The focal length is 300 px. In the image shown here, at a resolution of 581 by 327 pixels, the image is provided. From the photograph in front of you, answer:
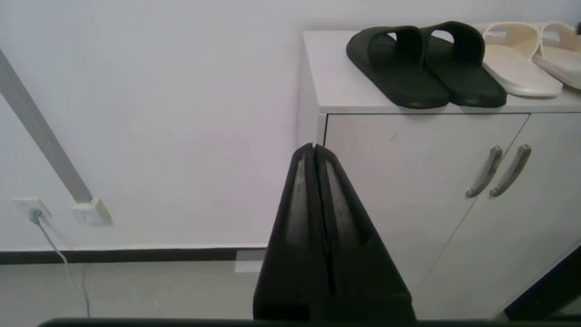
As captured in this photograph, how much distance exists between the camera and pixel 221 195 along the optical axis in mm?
892

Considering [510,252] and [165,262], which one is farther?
[165,262]

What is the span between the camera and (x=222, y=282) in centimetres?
104.9

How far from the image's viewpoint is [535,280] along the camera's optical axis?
713 mm

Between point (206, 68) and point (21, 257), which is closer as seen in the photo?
point (206, 68)

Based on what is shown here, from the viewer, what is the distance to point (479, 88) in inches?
14.89

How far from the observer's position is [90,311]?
93.8cm

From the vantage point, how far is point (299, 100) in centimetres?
65.5

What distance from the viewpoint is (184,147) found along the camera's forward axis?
0.77 metres

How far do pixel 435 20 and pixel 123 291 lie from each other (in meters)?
1.21

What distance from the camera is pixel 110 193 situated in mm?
861

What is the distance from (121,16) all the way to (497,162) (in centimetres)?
70.9

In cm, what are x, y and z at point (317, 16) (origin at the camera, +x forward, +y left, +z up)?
(59.5, -6.0, 30.3)

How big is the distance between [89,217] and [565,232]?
1.20 meters

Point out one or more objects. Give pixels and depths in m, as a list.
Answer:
- cabinet (409,163): 0.435 m

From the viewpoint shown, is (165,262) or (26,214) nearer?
(26,214)

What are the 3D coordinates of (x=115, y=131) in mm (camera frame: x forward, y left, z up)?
(728, 422, 88)

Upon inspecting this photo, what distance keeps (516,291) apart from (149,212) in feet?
3.46
